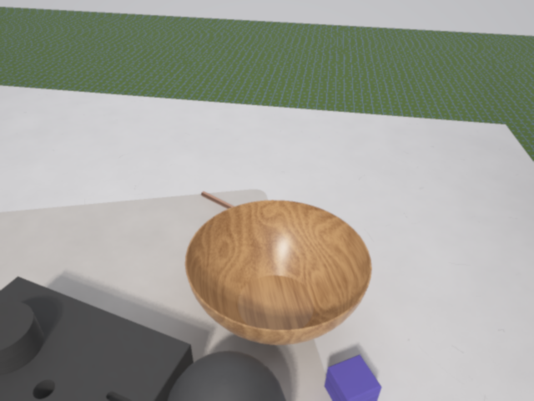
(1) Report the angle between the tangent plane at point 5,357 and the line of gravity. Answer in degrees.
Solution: 0 deg
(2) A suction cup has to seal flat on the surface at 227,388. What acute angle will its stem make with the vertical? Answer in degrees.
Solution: 9 deg
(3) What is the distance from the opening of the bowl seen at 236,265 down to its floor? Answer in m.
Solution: 0.054 metres
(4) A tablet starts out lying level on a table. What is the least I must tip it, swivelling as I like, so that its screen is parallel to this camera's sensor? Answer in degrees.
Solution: 54 deg
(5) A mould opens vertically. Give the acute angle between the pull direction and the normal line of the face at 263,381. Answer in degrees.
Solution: 37 deg
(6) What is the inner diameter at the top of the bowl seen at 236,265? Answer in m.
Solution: 0.130 metres
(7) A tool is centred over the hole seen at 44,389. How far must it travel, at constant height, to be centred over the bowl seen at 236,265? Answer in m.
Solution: 0.161 metres
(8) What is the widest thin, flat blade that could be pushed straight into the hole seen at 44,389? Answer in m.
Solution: 0.011 metres
